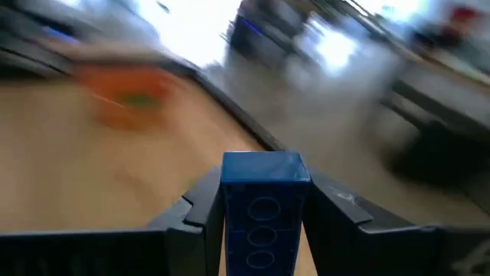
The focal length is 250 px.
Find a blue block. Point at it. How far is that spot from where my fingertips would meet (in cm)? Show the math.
Where the fingertips would meet: pixel (268, 178), depth ~ 10.9 cm
Blue block: pixel (266, 180), depth ~ 8.3 cm
Ahead = object depth - fingertip depth = 8.3 - 10.9 = -2.6 cm
Right of the fingertips ~ -0.3 cm
Down from the fingertips ~ -0.4 cm
Distance = sqrt(ahead**2 + right**2 + down**2) = sqrt((-2.6)**2 + (-0.3)**2 + (-0.4)**2) = 2.6 cm
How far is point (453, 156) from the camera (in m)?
2.088
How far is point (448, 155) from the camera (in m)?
2.087
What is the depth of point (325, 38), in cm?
311.7
